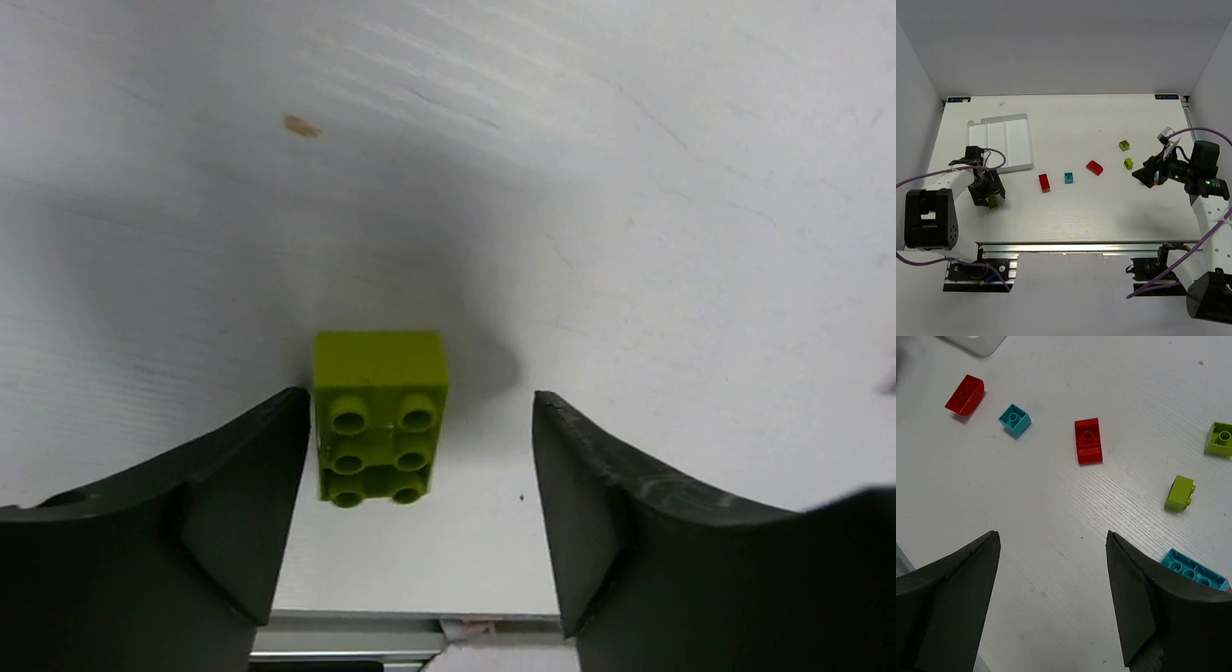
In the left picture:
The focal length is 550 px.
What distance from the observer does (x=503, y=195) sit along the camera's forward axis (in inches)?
4.76

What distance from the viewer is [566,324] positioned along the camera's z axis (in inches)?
5.93

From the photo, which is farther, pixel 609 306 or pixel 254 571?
pixel 609 306

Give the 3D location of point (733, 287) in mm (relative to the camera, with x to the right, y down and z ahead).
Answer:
(82, -15, 151)

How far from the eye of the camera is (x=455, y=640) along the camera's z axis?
29.6 cm

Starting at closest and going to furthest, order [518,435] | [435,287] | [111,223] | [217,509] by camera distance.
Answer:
[217,509] < [111,223] < [435,287] < [518,435]

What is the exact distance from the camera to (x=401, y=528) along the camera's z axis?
0.21 meters

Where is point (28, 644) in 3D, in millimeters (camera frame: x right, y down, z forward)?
(-41, 30, 55)

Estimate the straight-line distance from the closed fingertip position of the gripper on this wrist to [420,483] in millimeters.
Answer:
23

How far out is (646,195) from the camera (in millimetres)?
127

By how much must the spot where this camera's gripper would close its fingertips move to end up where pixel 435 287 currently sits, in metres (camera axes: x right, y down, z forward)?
(0.005, -0.030, -0.014)

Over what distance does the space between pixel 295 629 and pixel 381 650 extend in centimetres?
5.6

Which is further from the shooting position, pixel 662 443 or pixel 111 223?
pixel 662 443

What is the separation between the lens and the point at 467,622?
0.947 ft

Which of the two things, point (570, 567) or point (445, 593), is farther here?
point (445, 593)

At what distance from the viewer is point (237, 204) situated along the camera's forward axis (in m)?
0.11

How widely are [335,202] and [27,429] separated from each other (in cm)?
10.7

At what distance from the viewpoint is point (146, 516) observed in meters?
0.07

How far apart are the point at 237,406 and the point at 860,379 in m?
0.21

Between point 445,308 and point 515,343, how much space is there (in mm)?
25

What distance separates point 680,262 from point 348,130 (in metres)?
0.09

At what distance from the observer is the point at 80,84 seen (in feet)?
0.31

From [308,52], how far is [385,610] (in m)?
0.24

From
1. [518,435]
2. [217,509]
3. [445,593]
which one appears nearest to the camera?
[217,509]

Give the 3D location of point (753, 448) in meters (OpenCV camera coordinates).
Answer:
(0.122, 0.041, 0.211)

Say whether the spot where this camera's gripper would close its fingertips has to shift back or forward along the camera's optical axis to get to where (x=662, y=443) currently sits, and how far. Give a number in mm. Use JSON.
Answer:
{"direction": "forward", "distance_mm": 48}

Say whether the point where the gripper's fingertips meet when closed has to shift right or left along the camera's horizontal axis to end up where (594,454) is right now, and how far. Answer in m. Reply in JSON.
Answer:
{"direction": "right", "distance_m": 0.033}
